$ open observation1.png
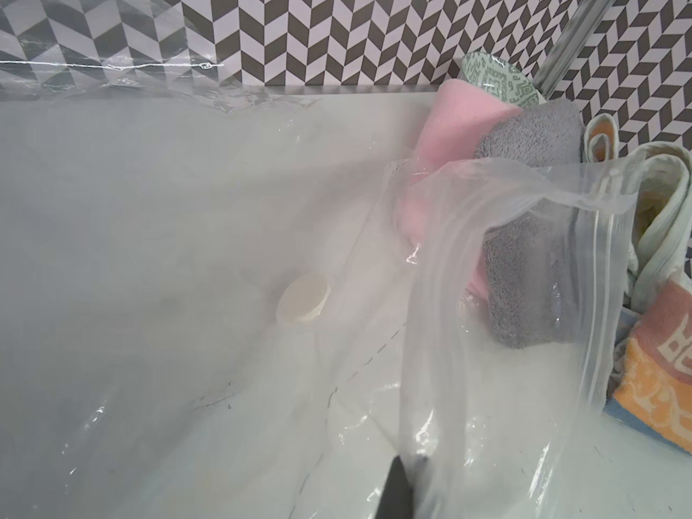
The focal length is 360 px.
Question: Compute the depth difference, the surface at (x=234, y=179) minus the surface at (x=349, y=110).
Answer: -10.1 cm

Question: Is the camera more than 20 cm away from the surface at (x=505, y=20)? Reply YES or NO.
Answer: YES

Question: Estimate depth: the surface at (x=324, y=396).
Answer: 27.6 cm

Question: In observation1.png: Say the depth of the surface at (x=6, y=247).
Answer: 28.2 cm

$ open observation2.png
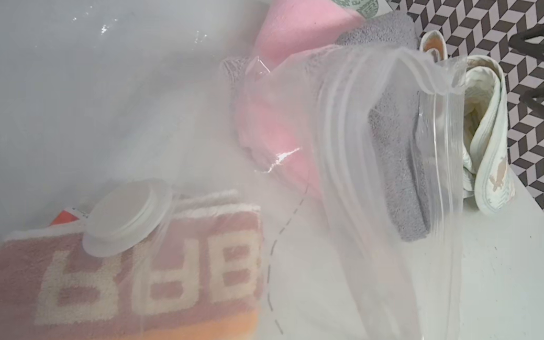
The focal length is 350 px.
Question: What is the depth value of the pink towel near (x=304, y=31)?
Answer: 39.7 cm

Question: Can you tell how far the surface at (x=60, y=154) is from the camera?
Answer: 30.9 cm

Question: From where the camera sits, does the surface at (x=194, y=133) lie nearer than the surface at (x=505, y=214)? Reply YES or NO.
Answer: YES

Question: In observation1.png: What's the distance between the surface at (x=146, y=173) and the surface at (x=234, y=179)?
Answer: 7.4 cm

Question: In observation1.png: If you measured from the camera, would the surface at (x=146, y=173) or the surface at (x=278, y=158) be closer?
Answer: the surface at (x=146, y=173)

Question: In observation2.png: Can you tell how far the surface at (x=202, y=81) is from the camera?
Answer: 38.6 cm

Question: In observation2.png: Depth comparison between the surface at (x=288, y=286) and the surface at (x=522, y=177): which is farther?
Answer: the surface at (x=522, y=177)

